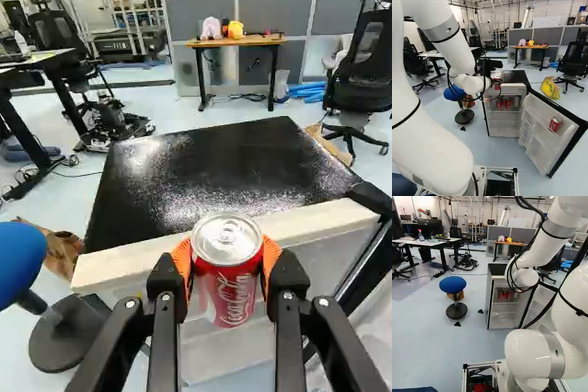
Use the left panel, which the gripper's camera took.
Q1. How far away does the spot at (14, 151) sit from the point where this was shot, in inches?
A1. 96 in

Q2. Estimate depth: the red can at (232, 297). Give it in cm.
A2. 17 cm

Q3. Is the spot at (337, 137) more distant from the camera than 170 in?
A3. no

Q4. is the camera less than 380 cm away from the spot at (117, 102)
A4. yes

